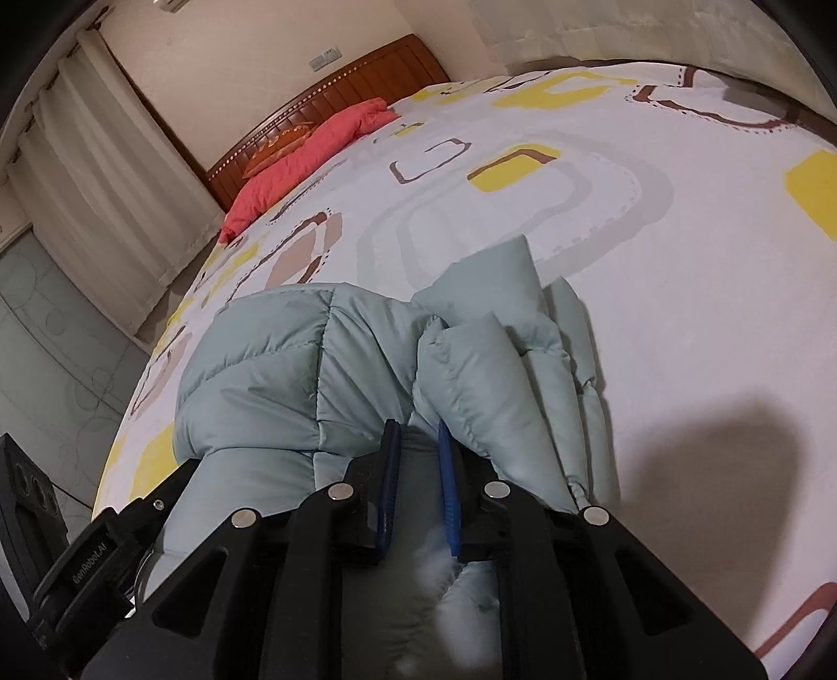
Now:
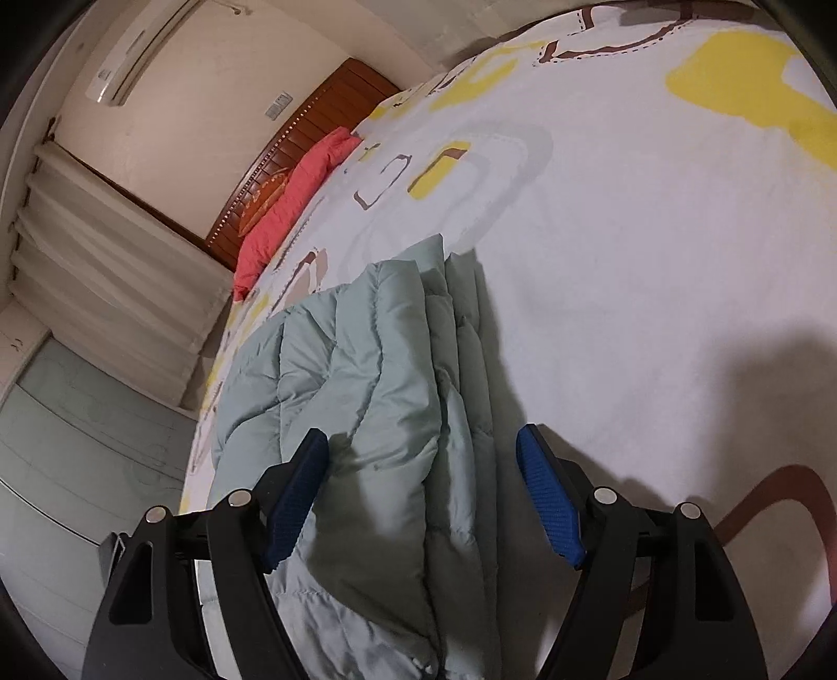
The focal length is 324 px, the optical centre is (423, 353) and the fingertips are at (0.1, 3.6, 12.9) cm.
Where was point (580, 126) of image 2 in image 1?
[699, 184]
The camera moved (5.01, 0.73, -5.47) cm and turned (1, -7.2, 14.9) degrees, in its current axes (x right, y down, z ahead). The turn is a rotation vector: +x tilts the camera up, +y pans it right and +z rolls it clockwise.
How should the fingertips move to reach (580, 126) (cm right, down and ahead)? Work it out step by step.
In image 1: (699, 184)
Lens distortion: too large to triangulate
Estimated depth ~ 16.1 cm
Right of the camera ~ 10.8 cm
Down from the camera ~ -15.6 cm
From the fingertips = (right, down, depth) - fingertips = (10.8, -15.6, 16.1) - (0.1, 3.6, 12.9) = (10.7, -19.2, 3.2) cm
Is that point where the fingertips would close? no
